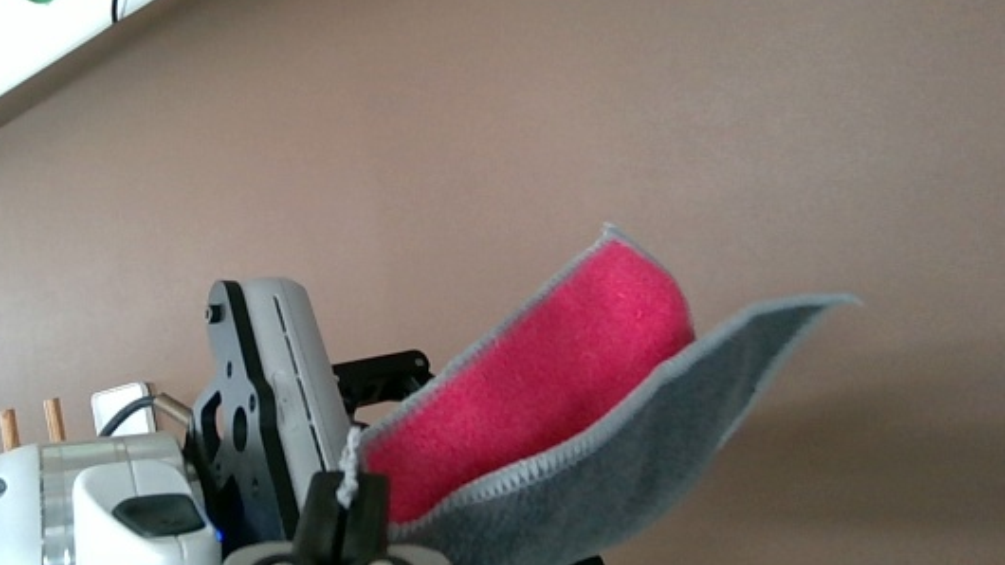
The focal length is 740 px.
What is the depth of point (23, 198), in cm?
102.9
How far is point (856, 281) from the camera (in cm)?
43.3
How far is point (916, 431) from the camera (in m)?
0.415
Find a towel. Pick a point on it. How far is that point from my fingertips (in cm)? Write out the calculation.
Where the fingertips would meet: at (354, 518), depth ~ 16.4 cm
Towel: at (584, 414), depth ~ 19.9 cm
Forward = object depth - fingertip depth = 19.9 - 16.4 = 3.5 cm
Right of the fingertips ~ 6.0 cm
Down from the fingertips ~ -1.6 cm
Total distance = sqrt(forward**2 + right**2 + down**2) = sqrt(3.5**2 + 6.0**2 + (-1.6)**2) = 7.1 cm
